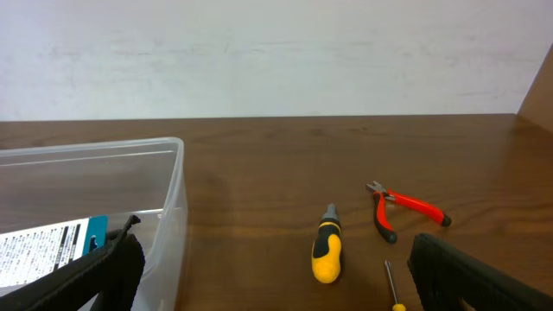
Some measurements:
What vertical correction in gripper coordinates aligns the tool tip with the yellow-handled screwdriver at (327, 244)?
Down: 12.3 centimeters.

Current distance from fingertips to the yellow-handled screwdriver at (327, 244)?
19.3 centimeters.

